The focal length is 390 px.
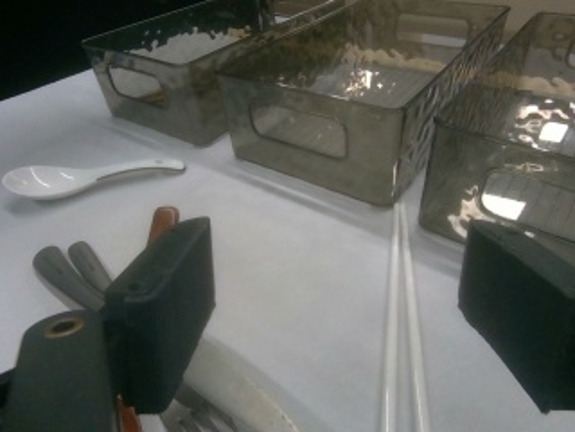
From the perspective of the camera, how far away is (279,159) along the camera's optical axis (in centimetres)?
30.8

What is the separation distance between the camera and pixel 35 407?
49 mm

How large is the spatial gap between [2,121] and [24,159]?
108 mm

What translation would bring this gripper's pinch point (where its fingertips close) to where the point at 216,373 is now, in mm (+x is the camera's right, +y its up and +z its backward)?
(-44, -62, -58)

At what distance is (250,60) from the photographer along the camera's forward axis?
1.073ft

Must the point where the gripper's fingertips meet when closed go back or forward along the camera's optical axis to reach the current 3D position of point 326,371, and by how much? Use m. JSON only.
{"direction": "forward", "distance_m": 0.077}

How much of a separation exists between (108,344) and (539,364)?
0.257 ft

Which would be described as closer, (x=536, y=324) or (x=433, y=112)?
(x=536, y=324)

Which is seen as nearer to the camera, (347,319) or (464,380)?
(464,380)

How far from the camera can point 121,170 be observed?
1.054 ft

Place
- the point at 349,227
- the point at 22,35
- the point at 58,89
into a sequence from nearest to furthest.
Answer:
the point at 349,227
the point at 58,89
the point at 22,35

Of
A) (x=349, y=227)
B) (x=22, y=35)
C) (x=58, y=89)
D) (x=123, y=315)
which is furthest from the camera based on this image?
(x=22, y=35)

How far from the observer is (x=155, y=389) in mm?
70

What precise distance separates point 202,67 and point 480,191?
235 mm

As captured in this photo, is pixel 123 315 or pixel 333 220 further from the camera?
pixel 333 220

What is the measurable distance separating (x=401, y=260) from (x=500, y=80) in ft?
0.602

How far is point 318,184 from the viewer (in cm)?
29.7

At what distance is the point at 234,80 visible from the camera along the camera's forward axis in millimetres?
284

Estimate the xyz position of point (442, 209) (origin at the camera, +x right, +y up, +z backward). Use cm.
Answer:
(9.4, 0.4, -23.3)

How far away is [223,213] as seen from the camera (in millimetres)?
287

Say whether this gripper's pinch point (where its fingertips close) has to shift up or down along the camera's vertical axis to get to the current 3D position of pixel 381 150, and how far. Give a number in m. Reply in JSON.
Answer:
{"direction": "up", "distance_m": 0.048}

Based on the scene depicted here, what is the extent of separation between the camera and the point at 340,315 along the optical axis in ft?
0.697

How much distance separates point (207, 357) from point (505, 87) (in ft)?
1.080

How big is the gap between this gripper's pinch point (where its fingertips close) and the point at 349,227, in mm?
155

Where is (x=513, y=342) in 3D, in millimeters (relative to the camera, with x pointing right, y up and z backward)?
(47, -27, -80)

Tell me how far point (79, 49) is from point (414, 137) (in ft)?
1.849

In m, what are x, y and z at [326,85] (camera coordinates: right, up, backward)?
(0.044, 0.146, -0.435)
